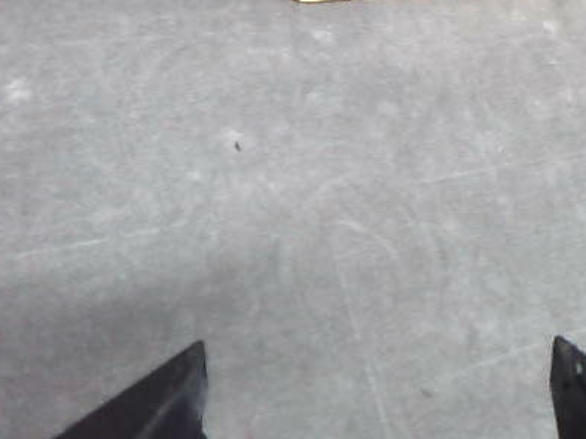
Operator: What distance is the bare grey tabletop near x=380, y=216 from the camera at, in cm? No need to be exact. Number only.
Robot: 28
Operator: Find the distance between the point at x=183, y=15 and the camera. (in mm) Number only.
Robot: 291
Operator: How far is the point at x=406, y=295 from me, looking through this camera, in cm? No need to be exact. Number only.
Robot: 27
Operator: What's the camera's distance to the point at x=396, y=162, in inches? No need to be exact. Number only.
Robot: 11
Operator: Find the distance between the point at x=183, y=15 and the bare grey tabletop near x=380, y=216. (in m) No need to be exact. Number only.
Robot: 0.12
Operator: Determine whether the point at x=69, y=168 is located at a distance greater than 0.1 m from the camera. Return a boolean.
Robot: true
